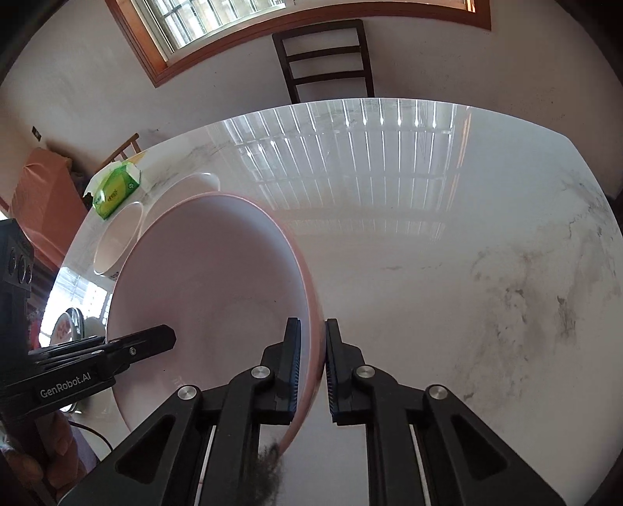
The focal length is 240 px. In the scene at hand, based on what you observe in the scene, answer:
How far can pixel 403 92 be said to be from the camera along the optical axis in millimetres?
718

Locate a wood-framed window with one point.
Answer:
[233,23]

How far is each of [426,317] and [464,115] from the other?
347mm

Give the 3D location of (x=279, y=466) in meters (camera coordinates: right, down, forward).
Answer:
(-0.024, 0.152, 0.132)

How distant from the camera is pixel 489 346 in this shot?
0.138 meters

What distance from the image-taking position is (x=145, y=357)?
0.390ft

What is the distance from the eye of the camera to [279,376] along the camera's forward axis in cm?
7.6

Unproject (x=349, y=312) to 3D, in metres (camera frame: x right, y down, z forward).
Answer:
(0.030, 0.038, 0.183)

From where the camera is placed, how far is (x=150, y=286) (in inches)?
5.64

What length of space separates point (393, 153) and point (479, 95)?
2.826 feet

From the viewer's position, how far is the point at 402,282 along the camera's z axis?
184mm

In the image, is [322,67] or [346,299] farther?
[322,67]

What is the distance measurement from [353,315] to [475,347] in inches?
4.00

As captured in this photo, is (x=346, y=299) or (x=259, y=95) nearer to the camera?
(x=346, y=299)

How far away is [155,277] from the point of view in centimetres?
14.4

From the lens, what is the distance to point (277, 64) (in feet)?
2.312

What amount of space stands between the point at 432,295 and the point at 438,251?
4.2 centimetres

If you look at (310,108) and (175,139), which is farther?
(175,139)
